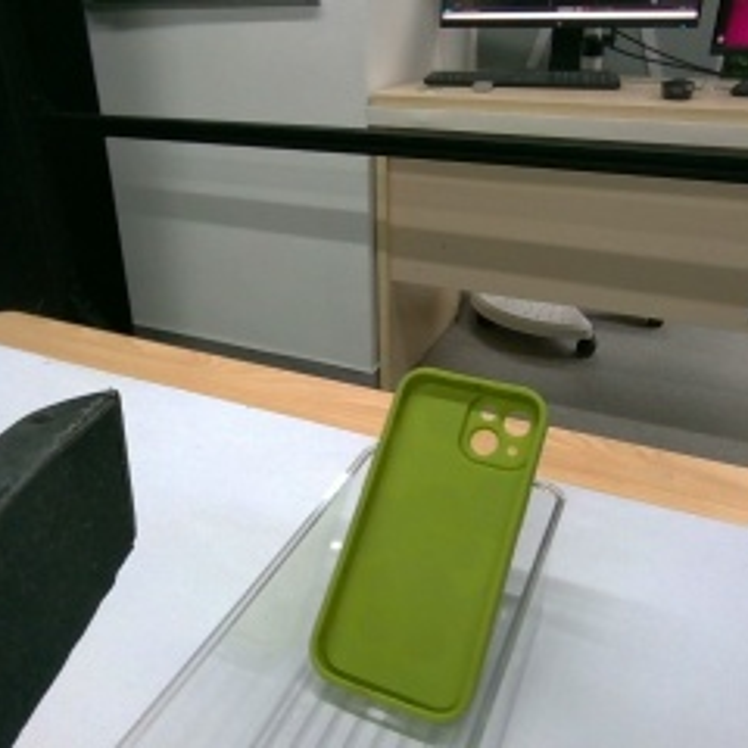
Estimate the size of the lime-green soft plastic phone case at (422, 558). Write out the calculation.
Physical size ≈ 15.2 cm
Edge pixels: (383, 703), (473, 378)
Size in pixels = √((473 − 383)² + (703 − 378)²) = 337 px
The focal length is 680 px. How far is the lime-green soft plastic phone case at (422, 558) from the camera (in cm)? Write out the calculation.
Depth = focal length × physical size / size in pixels = 680 × 15.2 / 337 = 30.7 cm
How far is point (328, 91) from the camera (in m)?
1.437
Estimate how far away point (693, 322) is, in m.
1.383
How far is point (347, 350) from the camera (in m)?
1.748
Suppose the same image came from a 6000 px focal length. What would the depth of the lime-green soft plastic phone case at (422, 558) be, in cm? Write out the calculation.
Depth = focal length × physical size / size in pixels = 6000 × 15.2 / 337 = 270.6 cm
